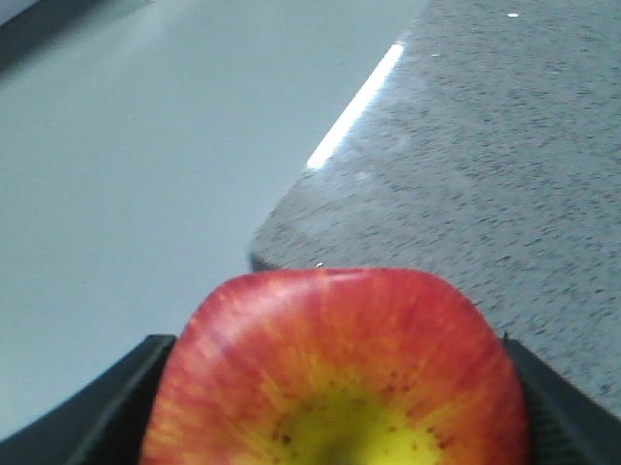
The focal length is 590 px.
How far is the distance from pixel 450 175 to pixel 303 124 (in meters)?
1.266

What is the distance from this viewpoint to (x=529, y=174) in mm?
400

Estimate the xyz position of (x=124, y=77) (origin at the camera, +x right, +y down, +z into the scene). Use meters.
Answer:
(-0.535, -0.447, 1.731)

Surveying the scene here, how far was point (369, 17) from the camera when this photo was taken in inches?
76.55

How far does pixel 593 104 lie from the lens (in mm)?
446

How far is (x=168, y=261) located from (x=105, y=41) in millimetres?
864

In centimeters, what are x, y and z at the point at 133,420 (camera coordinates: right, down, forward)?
(-2.5, 2.6, 8.4)

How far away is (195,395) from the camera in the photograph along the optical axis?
0.306 feet

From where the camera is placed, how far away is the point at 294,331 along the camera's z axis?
9.4 cm

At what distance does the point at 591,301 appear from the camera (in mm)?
338

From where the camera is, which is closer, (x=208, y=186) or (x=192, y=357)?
(x=192, y=357)

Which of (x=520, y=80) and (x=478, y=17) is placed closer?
(x=520, y=80)

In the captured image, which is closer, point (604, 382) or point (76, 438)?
point (76, 438)

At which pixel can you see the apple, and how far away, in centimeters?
(334,359), 9.2 centimeters

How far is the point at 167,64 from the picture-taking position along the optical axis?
1.769 metres

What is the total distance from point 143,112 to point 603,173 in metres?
1.436

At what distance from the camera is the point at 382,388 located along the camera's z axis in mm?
92

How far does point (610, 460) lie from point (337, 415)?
0.126ft
